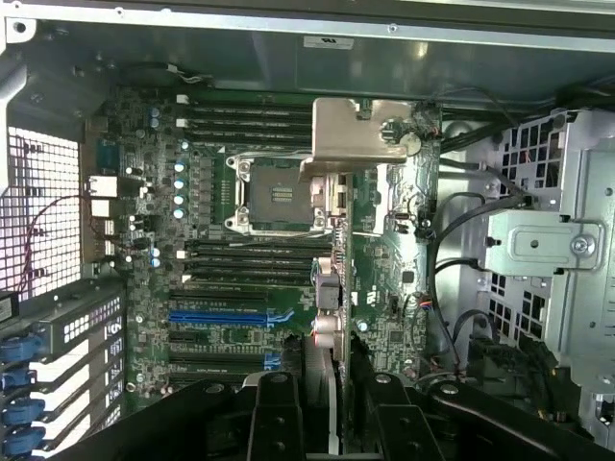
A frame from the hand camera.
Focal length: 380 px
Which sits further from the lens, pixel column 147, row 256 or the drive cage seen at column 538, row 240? Pixel column 147, row 256.
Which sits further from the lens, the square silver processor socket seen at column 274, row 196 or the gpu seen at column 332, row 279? The square silver processor socket.
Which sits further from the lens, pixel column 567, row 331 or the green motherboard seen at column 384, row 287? The green motherboard seen at column 384, row 287.
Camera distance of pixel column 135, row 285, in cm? 35.1 centimeters.
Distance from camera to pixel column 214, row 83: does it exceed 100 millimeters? Yes.
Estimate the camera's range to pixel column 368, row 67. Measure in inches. 10.5 inches.
